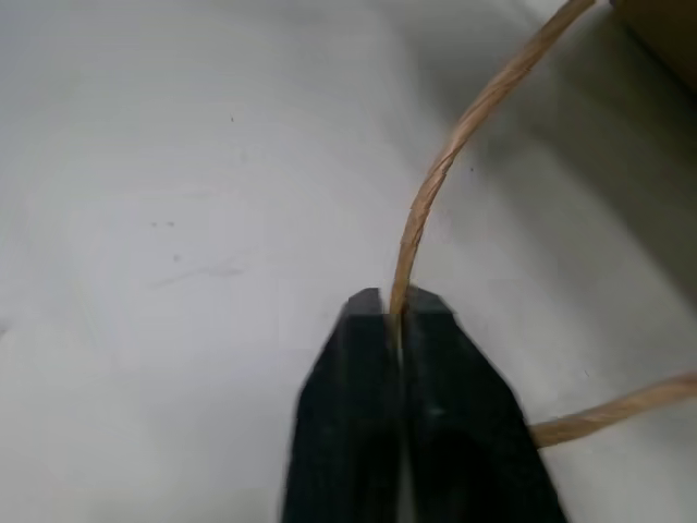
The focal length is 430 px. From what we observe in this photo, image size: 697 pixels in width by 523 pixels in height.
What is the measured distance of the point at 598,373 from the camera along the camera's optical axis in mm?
98

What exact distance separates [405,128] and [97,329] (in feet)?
0.326

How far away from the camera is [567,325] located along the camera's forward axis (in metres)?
0.106

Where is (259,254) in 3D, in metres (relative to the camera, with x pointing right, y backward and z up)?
(-0.021, -0.108, 0.002)

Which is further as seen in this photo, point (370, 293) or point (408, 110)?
point (408, 110)

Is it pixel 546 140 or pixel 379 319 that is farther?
pixel 546 140

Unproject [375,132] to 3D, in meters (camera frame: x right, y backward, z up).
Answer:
(0.010, -0.129, 0.040)

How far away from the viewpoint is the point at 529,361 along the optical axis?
0.100 metres

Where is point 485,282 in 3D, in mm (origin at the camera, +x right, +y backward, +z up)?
(36, -108, -5)

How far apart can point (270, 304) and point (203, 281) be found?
0.018 metres

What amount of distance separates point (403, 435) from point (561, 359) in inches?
2.11

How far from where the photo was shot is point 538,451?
0.205ft

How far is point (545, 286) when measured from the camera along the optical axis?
0.364 ft

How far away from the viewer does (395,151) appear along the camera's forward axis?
125 millimetres

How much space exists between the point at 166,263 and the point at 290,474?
67 mm

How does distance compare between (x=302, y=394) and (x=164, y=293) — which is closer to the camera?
(x=302, y=394)

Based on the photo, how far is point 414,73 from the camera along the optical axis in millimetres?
141

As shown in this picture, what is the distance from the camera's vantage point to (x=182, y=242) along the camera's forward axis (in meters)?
0.110

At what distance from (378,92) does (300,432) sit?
110 mm

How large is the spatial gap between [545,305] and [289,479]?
0.259ft

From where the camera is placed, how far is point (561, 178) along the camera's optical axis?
0.128m
